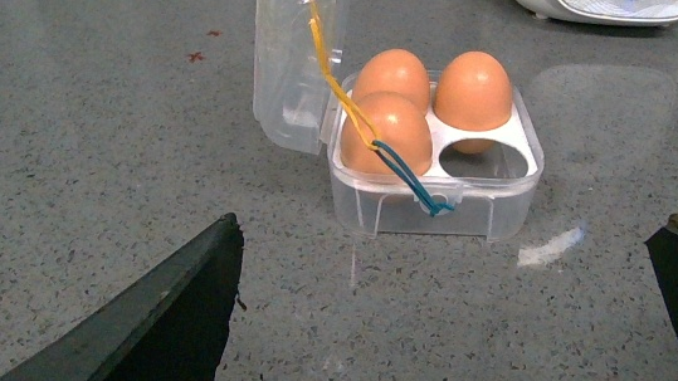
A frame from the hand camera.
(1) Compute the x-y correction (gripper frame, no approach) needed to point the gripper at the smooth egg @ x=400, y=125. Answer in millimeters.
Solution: left by 9, down by 37
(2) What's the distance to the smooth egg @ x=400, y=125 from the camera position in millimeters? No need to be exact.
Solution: 215
